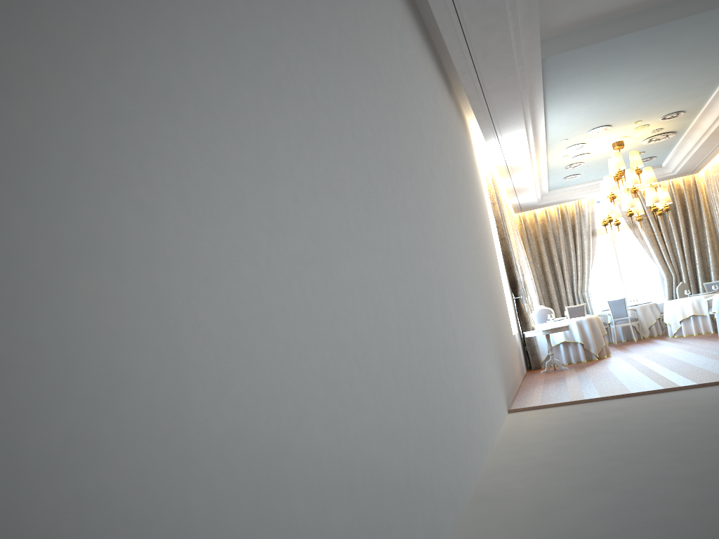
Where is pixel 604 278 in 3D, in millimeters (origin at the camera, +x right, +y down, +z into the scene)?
(9400, 337, 23920)

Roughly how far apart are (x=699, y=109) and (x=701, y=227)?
246 inches

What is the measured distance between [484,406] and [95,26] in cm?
481

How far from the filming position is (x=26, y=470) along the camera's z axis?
34.6 inches

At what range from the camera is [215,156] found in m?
1.62

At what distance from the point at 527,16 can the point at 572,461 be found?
4.83 meters

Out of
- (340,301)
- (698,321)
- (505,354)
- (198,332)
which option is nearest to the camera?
(198,332)

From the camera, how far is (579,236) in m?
17.7

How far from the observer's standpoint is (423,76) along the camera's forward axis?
6.05 m

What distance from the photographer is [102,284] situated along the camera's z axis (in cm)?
111

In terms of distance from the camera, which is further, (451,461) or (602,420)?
(602,420)

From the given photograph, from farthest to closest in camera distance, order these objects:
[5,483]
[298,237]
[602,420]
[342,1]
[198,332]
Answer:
[602,420], [342,1], [298,237], [198,332], [5,483]

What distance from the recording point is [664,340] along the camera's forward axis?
539 inches

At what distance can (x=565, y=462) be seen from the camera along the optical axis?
4.44m

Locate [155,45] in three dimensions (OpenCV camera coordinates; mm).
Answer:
(-472, -520, 1442)

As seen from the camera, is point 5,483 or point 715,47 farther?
point 715,47

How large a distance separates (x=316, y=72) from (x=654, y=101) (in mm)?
9989

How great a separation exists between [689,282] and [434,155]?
13856 millimetres

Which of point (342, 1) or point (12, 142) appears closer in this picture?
point (12, 142)

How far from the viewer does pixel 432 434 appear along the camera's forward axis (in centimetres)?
334

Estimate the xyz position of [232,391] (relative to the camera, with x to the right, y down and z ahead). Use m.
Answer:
(-0.30, 0.29, 1.46)

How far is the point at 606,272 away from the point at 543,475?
2142cm

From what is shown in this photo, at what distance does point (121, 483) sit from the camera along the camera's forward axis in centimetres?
105
